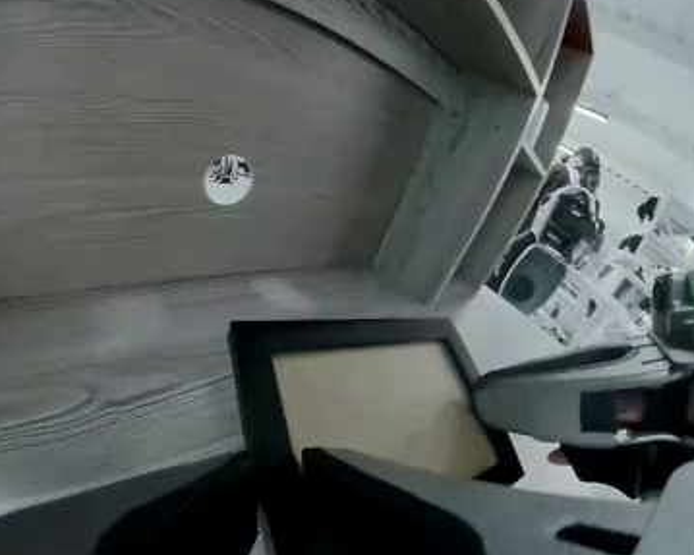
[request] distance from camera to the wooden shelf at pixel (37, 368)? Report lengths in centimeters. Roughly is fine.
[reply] It's 13 centimeters away.
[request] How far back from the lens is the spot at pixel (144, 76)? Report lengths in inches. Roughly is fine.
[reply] I'd estimate 7 inches.
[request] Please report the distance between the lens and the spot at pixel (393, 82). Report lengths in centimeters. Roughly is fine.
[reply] It's roughly 34 centimeters from the lens.
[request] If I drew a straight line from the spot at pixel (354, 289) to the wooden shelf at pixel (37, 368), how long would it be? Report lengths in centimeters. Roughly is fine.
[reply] 38 centimeters
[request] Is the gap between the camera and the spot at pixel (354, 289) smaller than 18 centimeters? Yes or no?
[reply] No.
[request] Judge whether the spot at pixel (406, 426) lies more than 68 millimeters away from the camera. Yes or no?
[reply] Yes.
